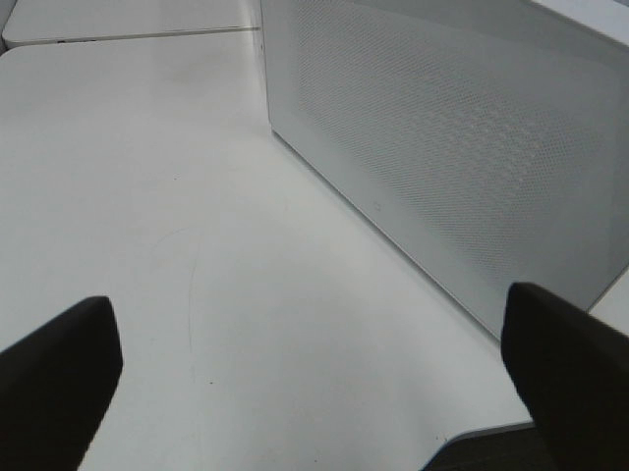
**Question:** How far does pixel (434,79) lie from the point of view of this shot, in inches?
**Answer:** About 12 in

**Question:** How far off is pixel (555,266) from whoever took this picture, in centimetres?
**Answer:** About 29 cm

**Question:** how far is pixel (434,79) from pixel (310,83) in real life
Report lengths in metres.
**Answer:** About 0.15 m

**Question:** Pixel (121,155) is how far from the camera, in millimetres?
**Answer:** About 528 mm

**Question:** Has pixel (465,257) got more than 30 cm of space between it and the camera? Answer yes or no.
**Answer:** Yes

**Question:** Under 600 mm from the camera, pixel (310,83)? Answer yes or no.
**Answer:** Yes

